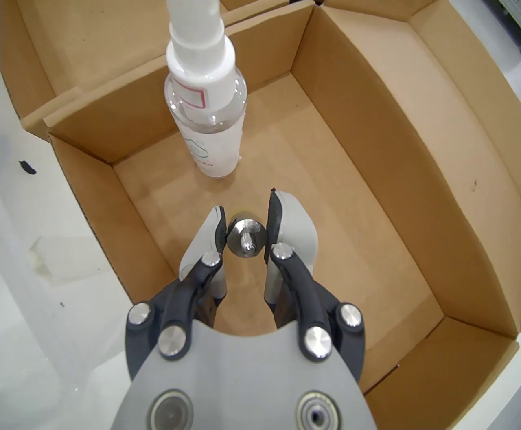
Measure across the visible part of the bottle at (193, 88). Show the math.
True span ≈ 4.0 cm
Edge pixels: (164, 88), (246, 88)
Apparent span = 246 − 164 = 82 px
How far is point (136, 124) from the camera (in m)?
0.152
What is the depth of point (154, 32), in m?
0.193
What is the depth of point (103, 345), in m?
0.158
